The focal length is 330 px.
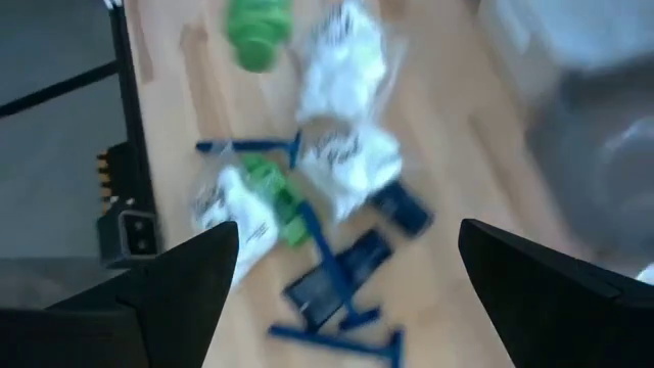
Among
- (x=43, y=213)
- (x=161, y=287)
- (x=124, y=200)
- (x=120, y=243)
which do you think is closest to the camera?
(x=161, y=287)

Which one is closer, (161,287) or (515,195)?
(161,287)

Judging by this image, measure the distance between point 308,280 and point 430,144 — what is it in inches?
6.59

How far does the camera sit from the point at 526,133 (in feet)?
0.983

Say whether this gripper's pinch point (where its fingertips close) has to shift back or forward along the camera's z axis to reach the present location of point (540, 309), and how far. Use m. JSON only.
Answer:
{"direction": "back", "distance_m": 0.035}

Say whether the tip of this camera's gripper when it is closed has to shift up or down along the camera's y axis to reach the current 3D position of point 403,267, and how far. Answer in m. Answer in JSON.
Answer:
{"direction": "down", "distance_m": 0.055}

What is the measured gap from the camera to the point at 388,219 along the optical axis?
0.987 ft

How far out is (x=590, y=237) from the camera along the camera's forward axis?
27.0 centimetres

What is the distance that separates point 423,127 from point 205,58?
0.833ft

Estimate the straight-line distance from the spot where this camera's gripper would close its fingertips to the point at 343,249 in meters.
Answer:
0.181

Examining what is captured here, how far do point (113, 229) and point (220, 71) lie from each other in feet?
0.647

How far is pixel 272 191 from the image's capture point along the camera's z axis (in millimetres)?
297

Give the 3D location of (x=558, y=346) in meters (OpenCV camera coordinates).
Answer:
(0.049, 0.035, 0.070)

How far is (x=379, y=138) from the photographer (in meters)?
0.287

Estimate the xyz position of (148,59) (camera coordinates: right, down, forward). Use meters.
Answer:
(-0.211, -0.146, 0.392)

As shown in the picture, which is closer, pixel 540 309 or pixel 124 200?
pixel 540 309

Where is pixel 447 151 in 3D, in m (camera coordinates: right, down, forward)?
(0.112, -0.029, 0.308)

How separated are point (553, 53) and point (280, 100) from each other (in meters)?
0.239

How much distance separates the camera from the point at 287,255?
307 mm

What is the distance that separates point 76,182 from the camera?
4.574 ft

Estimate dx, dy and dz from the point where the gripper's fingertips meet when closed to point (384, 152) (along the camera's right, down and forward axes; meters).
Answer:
(0.038, -0.044, 0.170)

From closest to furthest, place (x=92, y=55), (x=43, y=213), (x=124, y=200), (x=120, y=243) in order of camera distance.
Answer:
(x=120, y=243) < (x=124, y=200) < (x=43, y=213) < (x=92, y=55)

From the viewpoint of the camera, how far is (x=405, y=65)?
0.336 meters

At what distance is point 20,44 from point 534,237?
2.317 meters

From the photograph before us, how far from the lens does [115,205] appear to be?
0.990ft

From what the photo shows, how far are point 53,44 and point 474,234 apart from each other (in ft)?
7.129

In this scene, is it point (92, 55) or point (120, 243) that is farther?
point (92, 55)
